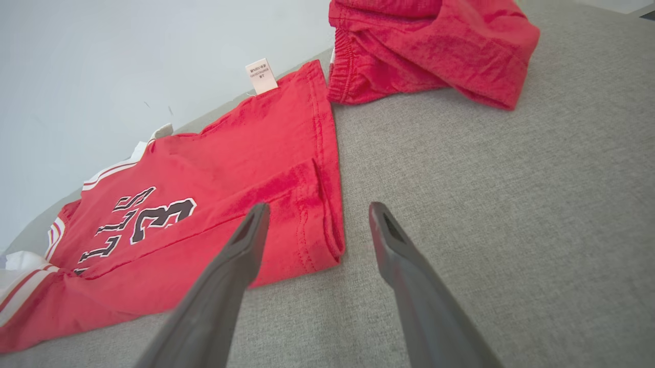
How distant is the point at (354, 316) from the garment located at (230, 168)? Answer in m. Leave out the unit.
0.177
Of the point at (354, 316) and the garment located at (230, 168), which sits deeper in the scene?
garment located at (230, 168)
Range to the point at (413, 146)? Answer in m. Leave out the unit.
0.165
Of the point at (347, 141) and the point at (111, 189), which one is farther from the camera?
point at (111, 189)
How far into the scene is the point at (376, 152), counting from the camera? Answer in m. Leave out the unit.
0.177
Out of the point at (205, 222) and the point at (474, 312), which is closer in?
point at (474, 312)
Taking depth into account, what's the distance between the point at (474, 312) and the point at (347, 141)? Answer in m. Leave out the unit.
0.140
